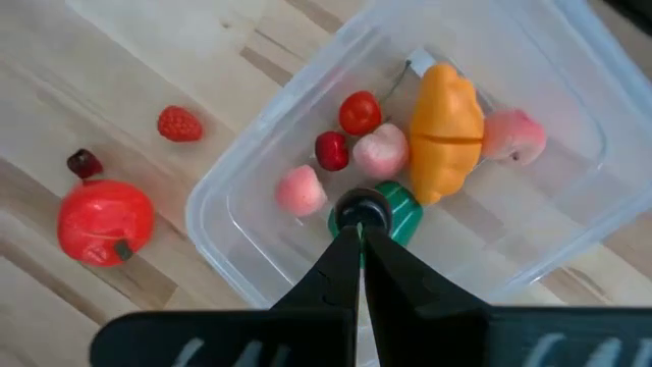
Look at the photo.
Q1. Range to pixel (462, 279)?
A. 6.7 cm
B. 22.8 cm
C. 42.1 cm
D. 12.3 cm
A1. B

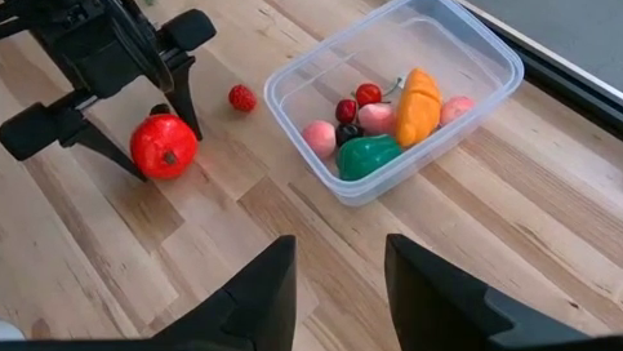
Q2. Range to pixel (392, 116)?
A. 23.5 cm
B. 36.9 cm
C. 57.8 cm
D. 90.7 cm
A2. B

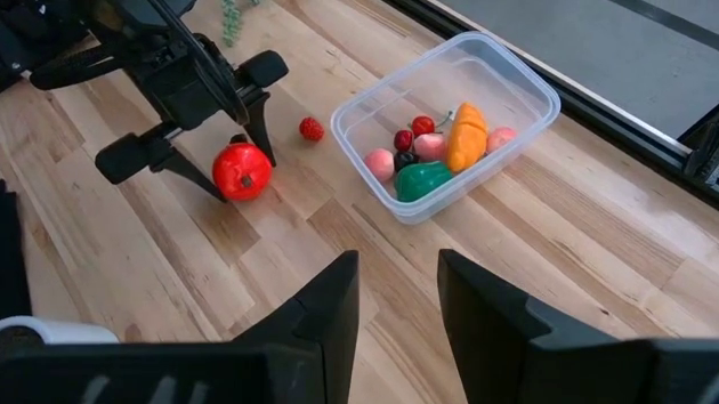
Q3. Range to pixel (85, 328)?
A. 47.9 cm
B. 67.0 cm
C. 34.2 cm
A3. C

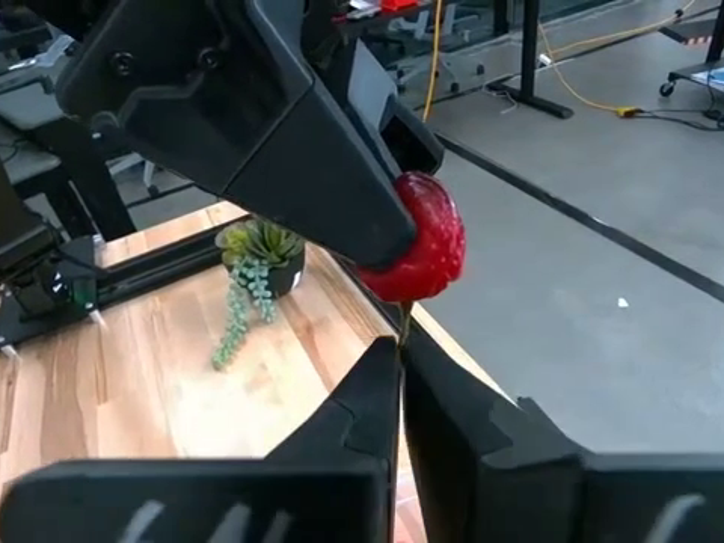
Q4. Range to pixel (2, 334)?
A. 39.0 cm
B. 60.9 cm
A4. B

